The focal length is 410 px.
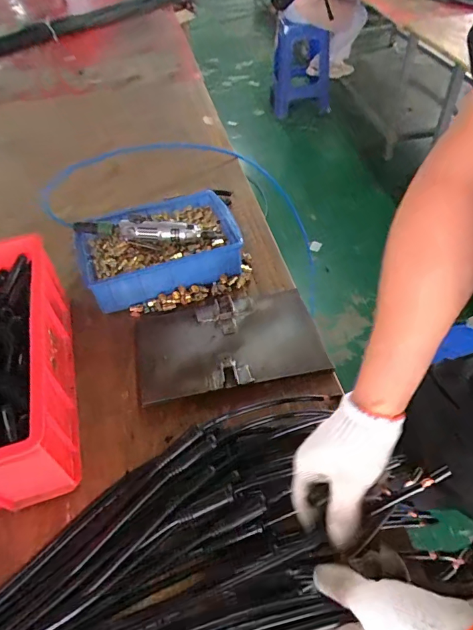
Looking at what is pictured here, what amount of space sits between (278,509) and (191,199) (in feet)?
2.064

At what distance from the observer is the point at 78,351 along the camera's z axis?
0.687 m

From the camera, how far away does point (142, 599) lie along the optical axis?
461mm

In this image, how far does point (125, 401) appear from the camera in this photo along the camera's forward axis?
25.01 inches

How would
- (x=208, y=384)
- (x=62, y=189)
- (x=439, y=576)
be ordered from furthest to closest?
(x=62, y=189)
(x=208, y=384)
(x=439, y=576)

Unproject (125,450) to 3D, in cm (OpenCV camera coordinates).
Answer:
(-15.3, 18.8, 57.1)

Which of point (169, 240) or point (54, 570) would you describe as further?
point (169, 240)

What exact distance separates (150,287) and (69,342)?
0.166 meters

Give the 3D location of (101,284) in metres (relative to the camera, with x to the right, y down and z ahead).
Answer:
(-0.231, -0.053, 0.705)

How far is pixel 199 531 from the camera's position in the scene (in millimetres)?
476

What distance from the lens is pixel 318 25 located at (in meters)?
2.342

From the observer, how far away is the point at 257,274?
2.812 ft

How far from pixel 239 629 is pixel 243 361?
345 mm

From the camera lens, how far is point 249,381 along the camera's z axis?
63.1cm

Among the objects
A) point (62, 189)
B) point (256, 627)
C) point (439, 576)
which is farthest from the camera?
point (62, 189)

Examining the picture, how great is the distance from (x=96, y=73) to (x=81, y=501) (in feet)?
5.287

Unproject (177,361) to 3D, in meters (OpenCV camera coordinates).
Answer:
(-0.091, 0.073, 0.642)

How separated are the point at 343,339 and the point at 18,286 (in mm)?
1191

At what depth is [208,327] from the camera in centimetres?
70.0

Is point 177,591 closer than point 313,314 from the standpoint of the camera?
Yes

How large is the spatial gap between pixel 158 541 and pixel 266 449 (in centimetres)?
16.5

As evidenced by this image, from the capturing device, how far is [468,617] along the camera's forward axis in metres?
0.304
